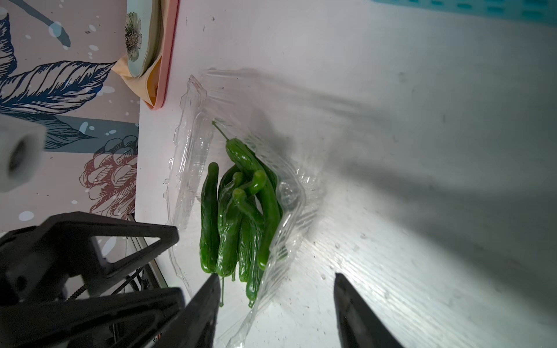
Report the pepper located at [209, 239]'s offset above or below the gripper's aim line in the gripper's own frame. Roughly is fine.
Move the gripper 3 cm down.
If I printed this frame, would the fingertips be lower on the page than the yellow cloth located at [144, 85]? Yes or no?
Yes.
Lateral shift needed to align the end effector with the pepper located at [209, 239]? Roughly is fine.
6 cm to the left.
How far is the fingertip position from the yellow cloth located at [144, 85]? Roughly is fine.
Looks like 41 cm.
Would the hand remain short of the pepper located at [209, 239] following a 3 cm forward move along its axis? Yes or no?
Yes.
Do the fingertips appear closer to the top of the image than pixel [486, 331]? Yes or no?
Yes.
